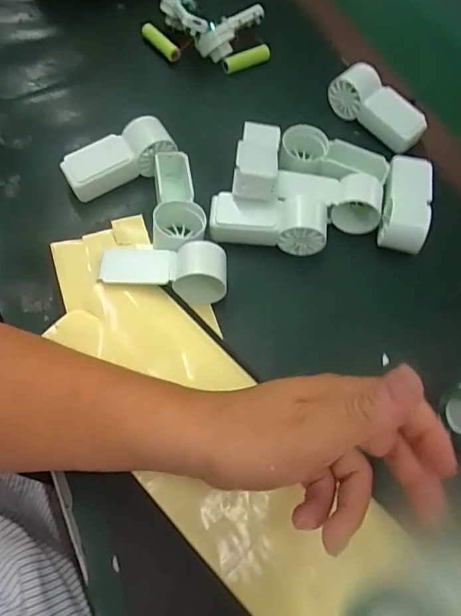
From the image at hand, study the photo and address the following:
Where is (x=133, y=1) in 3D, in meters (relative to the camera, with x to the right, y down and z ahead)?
(-0.108, -0.340, 0.544)

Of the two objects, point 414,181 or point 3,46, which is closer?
point 414,181

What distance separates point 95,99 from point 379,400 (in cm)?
43.6

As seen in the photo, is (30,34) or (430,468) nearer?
(430,468)

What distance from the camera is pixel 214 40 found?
0.479 metres

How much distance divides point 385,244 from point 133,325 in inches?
8.45

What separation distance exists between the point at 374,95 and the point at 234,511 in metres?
0.383

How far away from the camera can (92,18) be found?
0.528 m

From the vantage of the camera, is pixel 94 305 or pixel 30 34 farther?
pixel 30 34

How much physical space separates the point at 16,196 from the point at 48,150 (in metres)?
0.052

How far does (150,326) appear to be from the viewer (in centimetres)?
34.8

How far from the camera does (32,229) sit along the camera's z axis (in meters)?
0.403

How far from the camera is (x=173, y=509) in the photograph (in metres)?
0.313

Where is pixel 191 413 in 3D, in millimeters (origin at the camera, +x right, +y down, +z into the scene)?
(-20, 53, 246)

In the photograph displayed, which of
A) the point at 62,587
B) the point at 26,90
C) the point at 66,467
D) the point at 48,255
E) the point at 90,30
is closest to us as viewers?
the point at 66,467

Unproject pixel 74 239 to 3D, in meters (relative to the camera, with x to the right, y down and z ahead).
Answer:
(-0.126, -0.055, 0.394)

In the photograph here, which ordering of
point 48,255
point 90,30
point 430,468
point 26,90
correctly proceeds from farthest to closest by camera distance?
point 90,30
point 26,90
point 48,255
point 430,468

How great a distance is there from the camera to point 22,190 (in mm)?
413

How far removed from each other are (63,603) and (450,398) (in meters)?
0.285

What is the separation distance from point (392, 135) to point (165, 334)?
0.938 feet

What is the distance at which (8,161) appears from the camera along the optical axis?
16.70 inches

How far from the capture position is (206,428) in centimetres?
23.9

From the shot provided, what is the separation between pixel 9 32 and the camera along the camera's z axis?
50.9cm
